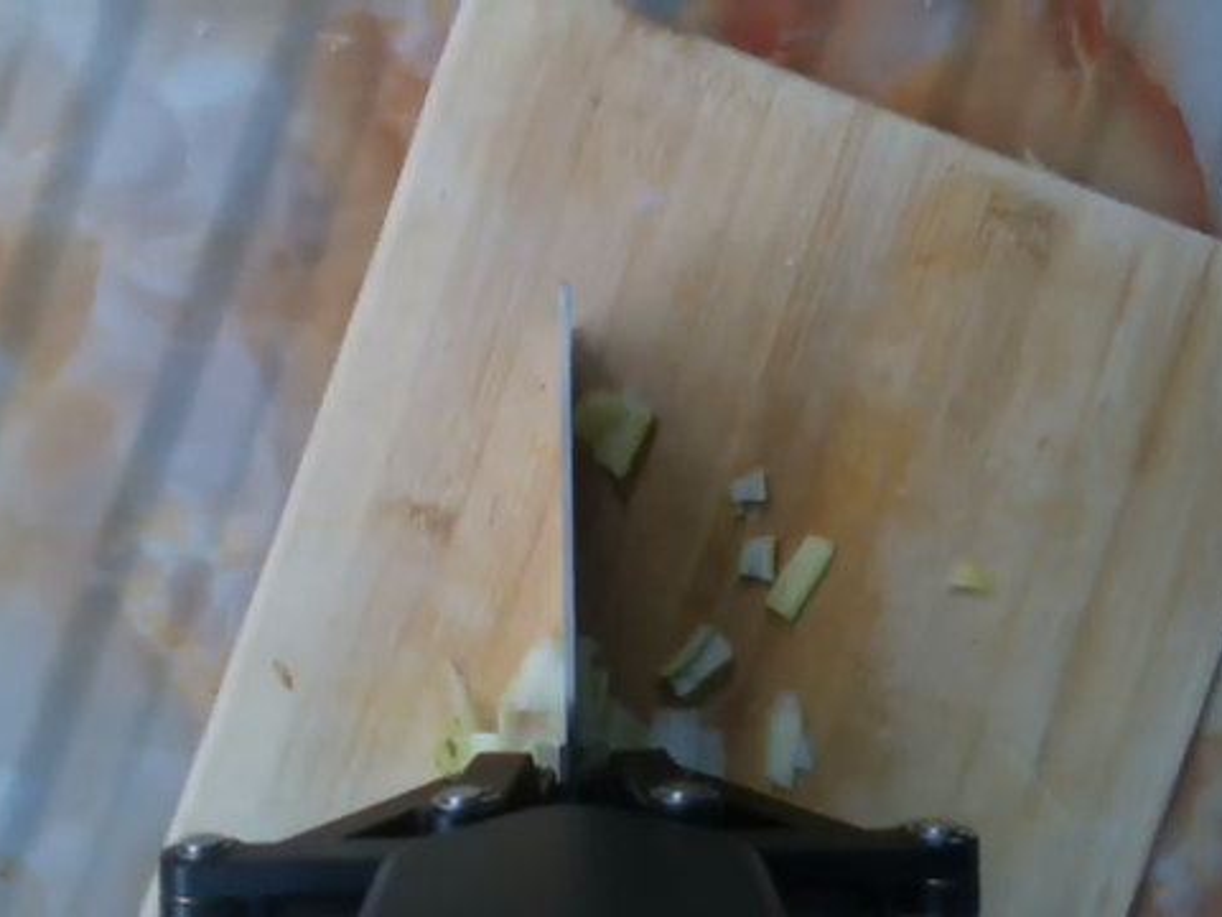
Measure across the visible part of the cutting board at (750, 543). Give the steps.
Physical size ≈ 23.3 cm
Endpoints: (327, 394), (1199, 701)
Size in pixels = √((1199 - 327)² + (701 - 394)²) = 924 px
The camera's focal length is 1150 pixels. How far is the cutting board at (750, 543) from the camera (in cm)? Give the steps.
Depth = focal length × physical size / size in pixels = 1150 × 23.3 / 924 = 29.0 cm
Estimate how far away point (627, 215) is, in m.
0.275
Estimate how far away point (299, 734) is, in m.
0.270
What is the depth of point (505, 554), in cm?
27.4
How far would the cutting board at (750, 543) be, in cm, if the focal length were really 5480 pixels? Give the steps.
Depth = focal length × physical size / size in pixels = 5480 × 23.3 / 924 = 138.2 cm
